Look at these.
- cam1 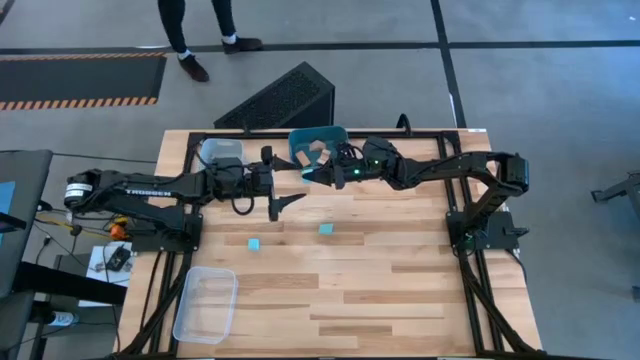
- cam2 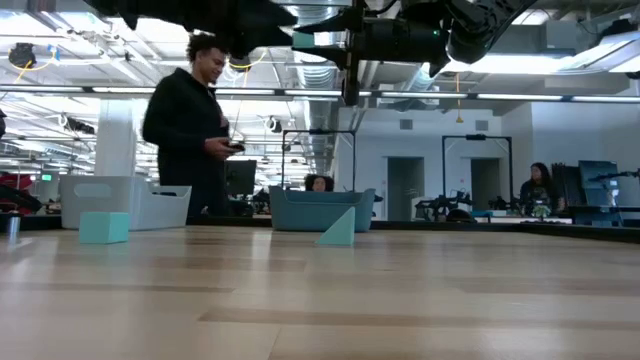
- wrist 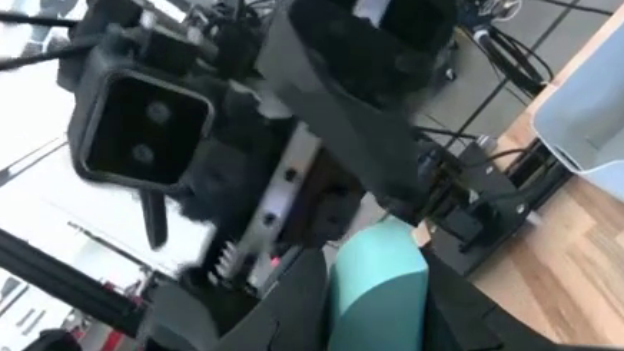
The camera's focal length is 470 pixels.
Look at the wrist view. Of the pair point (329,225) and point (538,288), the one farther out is point (538,288).
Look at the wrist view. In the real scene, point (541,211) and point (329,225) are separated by 0.387 meters, point to point.
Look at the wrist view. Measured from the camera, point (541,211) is 0.501 meters away.
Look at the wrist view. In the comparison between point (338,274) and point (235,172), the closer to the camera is point (338,274).
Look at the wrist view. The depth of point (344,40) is 0.154 meters.
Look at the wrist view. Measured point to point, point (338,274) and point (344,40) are 0.089 meters apart.
